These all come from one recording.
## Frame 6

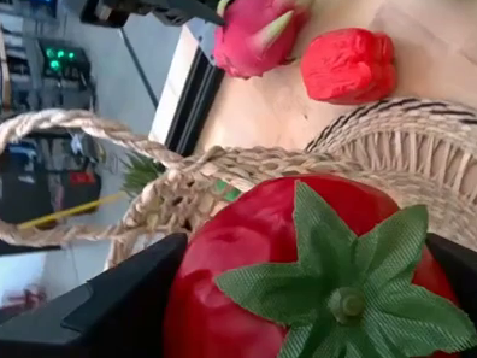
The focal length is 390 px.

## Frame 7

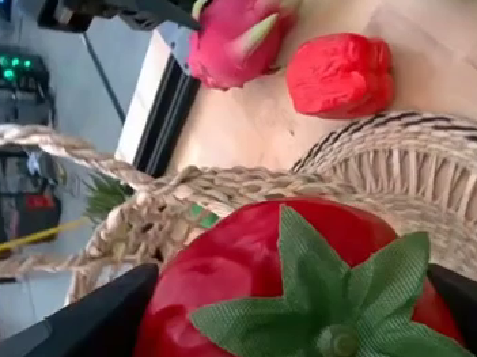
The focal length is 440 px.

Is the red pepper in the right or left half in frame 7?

right

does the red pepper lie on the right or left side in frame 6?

right

